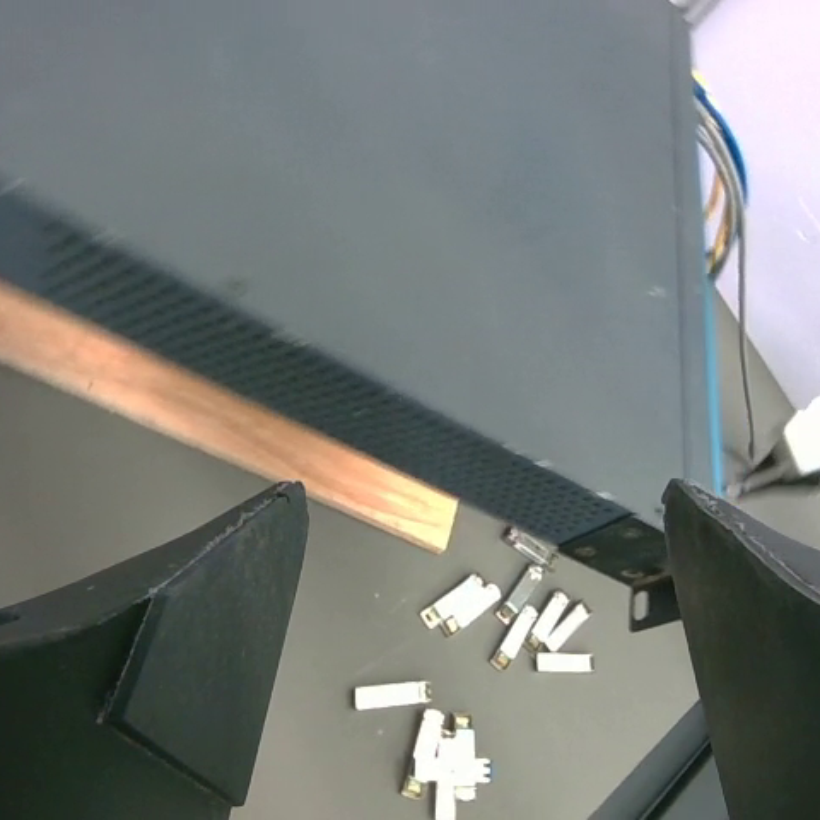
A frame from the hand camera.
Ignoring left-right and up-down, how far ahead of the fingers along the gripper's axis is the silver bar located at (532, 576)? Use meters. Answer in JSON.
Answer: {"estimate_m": 0.175}
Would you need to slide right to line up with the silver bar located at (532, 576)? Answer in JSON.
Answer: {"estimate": true}
